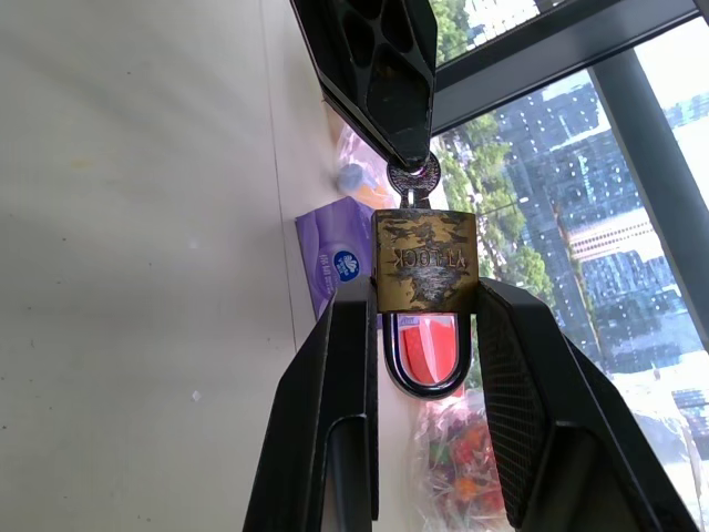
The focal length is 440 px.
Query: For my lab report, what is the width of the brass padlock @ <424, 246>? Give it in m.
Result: 0.023 m
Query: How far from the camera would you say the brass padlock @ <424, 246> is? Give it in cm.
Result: 9.8 cm
